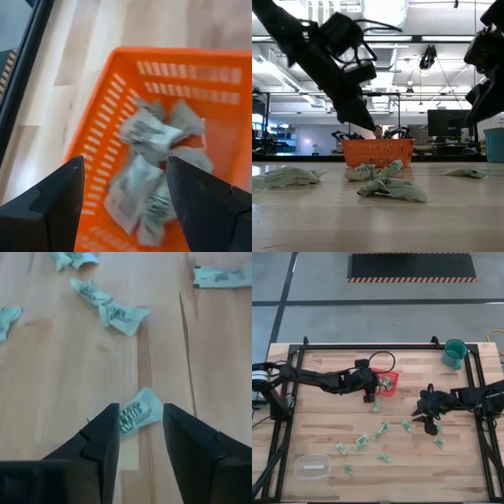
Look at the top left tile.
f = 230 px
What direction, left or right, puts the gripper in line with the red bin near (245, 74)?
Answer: Right
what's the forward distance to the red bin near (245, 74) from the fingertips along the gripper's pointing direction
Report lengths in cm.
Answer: 4.8 centimeters
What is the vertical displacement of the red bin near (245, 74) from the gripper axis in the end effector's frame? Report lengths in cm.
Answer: Up by 3.7 centimeters
